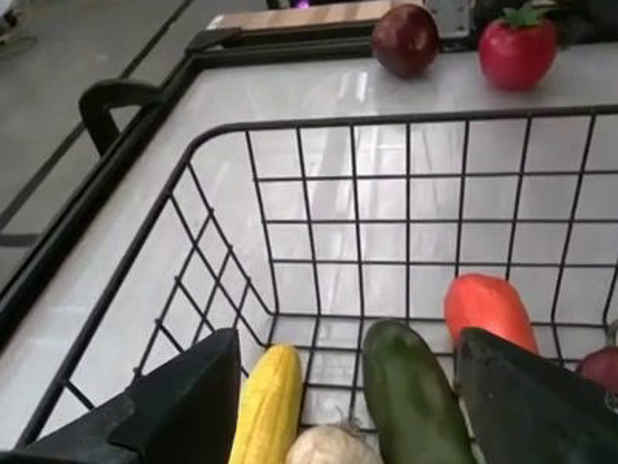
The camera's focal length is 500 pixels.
If the robot grabbed at the view's centre and missed the carrot, which way should the next attempt move, left or right? right
After swapping the tomato @ <516, 50> with the dark red apple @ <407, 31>, is the dark red apple on the left or right side of the tomato @ <516, 50>, as seen by the camera? right
Suppose a robot must pull the carrot, not push it, so it ends up further off-centre in the image. Which side of the carrot should the gripper hold, left or right? right
Suppose something hits the dark red apple on the side next to the tomato @ <516, 50>. Does the dark red apple move left or right in the image? left
If the camera moved only as far as the dark red apple is away, would it still fall short of the carrot? no
Would the tomato @ <516, 50> take up less of the picture if it were relocated to the carrot's position? no
